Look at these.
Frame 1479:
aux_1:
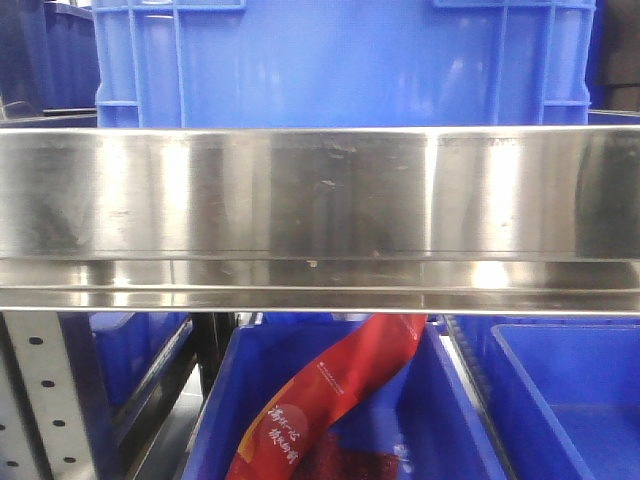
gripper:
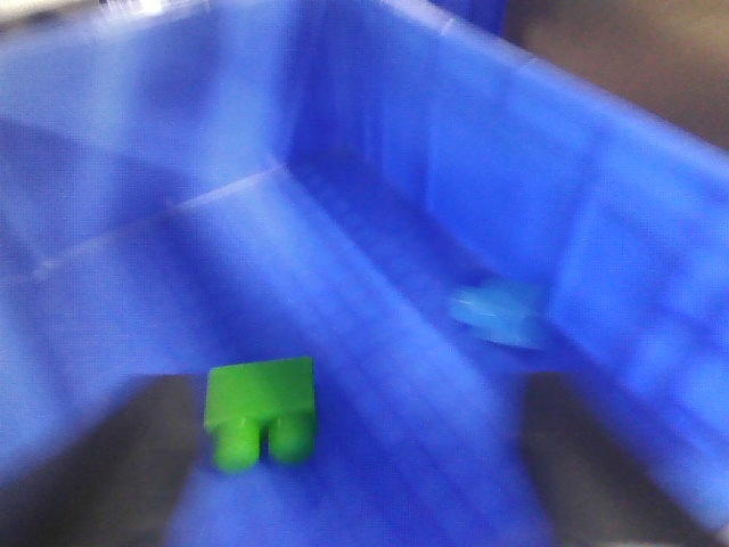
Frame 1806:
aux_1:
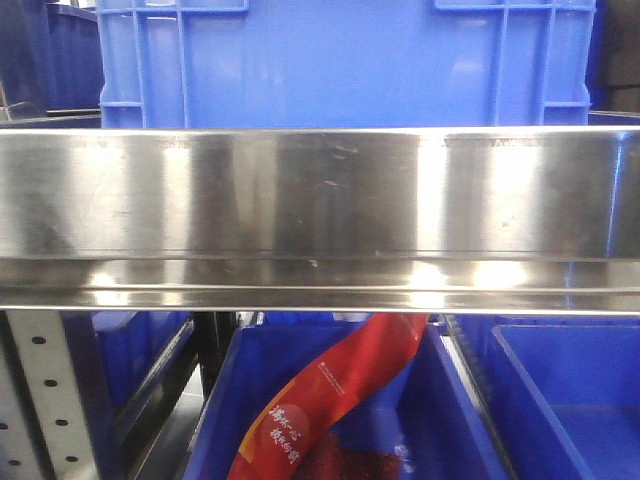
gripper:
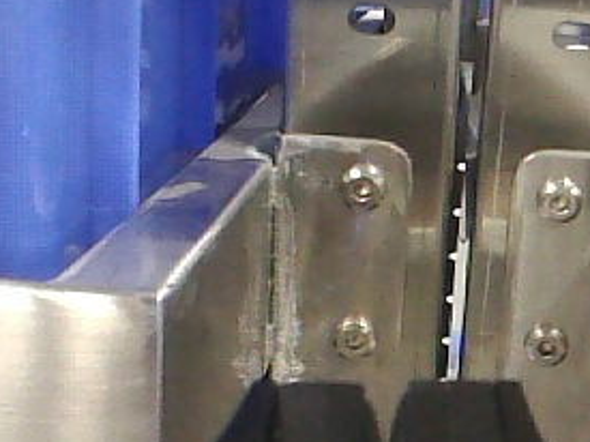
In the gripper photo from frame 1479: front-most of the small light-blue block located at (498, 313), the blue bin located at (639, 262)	blue bin
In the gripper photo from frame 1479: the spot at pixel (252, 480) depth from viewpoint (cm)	33.6
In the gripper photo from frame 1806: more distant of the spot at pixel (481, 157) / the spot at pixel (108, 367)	spot at pixel (481, 157)
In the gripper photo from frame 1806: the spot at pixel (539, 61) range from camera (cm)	27.6
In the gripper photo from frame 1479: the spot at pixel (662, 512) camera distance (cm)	7.1
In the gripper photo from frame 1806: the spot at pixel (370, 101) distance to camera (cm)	29.4
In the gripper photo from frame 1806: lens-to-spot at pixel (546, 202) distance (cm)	28.4
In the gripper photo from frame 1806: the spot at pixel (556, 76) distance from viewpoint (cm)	27.7
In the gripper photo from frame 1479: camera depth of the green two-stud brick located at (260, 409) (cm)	34.0
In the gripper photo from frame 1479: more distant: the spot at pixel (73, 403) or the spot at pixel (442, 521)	spot at pixel (73, 403)
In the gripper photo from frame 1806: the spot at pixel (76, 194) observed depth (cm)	25.4
